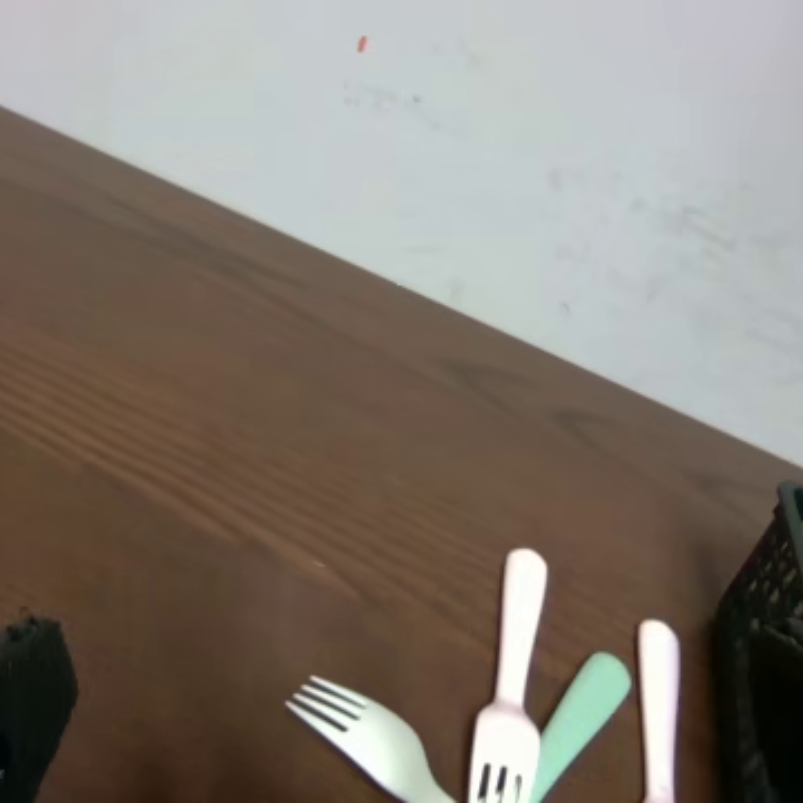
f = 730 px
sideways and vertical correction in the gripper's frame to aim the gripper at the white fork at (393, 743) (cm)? Left: 0.3 cm, down: 16.8 cm.
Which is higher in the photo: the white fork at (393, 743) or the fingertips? The fingertips.
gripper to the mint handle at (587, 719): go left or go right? Right.
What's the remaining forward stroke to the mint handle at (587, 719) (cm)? 15.7 cm.
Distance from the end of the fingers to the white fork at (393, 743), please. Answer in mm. 207 mm.
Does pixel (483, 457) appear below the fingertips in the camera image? No.
